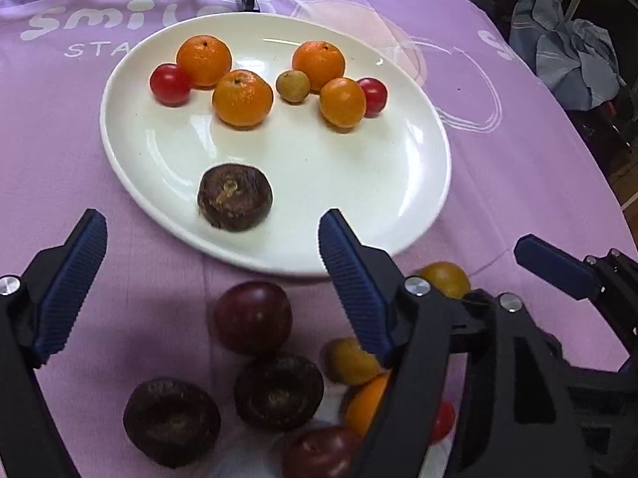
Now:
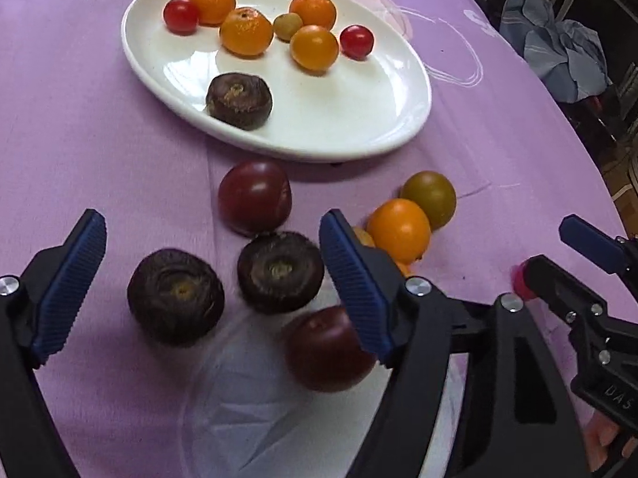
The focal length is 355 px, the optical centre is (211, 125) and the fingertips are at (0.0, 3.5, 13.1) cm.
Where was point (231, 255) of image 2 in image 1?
[229, 373]
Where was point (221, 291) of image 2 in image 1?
[217, 416]
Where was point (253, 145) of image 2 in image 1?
[248, 266]
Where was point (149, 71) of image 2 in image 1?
[134, 163]
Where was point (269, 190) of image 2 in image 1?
[267, 319]
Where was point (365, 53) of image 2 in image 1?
[378, 109]
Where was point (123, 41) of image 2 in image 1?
[102, 128]
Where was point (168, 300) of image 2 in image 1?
[164, 431]
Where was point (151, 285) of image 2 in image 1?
[146, 415]
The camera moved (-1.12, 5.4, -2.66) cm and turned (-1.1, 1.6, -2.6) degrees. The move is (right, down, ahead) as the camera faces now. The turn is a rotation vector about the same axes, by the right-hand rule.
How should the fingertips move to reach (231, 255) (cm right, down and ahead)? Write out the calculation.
Same point in image 1: (229, 373)
Lens distortion: too large to triangulate
Estimated depth ≈ 17.6 cm
Right of the camera ≈ 1.0 cm
Down from the camera ≈ 6.8 cm
From the fingertips = (right, down, depth) - fingertips = (1.0, 6.8, 17.6) - (0.0, 3.5, 13.1) = (1.0, 3.3, 4.5) cm
Between the fingers? no
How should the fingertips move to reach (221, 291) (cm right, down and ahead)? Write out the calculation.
Same point in image 1: (217, 416)
Lens distortion: too large to triangulate
Estimated depth ≈ 14.9 cm
Right of the camera ≈ 0.4 cm
Down from the camera ≈ 7.6 cm
From the fingertips = (right, down, depth) - fingertips = (0.4, 7.6, 14.9) - (0.0, 3.5, 13.1) = (0.4, 4.1, 1.8) cm
Between the fingers? no
